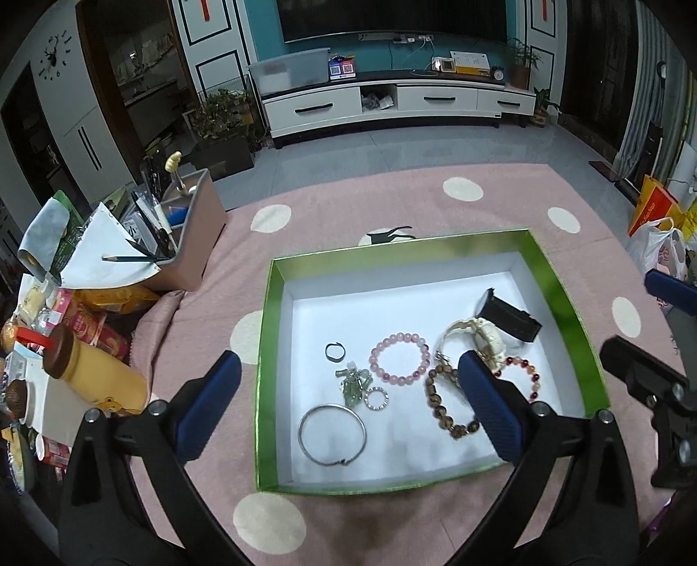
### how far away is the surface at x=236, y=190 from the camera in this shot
approx. 135.5 cm

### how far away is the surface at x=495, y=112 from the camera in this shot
approx. 149.1 cm

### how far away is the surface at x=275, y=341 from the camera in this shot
approx. 22.6 cm

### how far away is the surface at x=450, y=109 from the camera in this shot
approx. 148.9 cm

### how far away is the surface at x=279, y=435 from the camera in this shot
approx. 18.6 cm

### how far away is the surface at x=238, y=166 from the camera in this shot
approx. 146.2 cm

